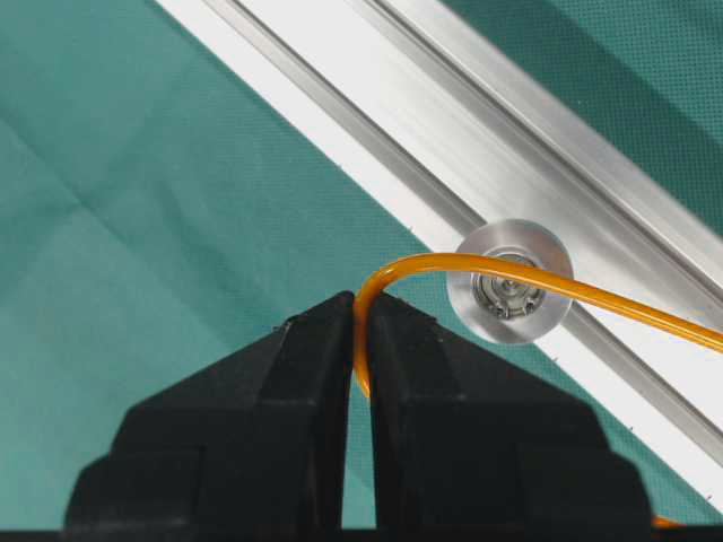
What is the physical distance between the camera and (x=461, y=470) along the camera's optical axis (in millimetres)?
72

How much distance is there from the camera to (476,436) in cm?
7.6

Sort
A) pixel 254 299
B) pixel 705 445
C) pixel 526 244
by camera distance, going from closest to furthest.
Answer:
pixel 526 244
pixel 705 445
pixel 254 299

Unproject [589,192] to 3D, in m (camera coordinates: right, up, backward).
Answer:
(0.073, 0.028, -0.231)

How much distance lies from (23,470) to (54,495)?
2.0 centimetres

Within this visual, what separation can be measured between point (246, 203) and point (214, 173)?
0.019 meters

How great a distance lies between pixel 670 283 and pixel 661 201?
0.084 feet

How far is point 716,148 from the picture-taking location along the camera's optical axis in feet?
0.788

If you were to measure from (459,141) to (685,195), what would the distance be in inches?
3.05

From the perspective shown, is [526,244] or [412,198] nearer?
[526,244]

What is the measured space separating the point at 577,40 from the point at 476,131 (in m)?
0.050

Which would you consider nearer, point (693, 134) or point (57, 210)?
point (693, 134)

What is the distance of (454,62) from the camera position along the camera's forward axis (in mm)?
240

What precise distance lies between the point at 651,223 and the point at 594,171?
2.4 cm

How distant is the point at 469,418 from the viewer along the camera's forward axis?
7.9cm

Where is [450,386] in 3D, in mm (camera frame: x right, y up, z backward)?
(11, -13, -88)

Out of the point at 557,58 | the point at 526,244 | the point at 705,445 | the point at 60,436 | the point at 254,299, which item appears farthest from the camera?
the point at 60,436

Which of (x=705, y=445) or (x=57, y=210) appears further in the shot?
(x=57, y=210)

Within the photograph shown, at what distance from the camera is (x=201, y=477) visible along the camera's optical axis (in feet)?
0.225

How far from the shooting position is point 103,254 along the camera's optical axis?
318mm

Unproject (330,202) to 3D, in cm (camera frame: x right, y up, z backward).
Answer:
(-1.0, 3.1, -28.3)

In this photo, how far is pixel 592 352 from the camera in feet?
0.764

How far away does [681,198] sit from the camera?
0.243 meters
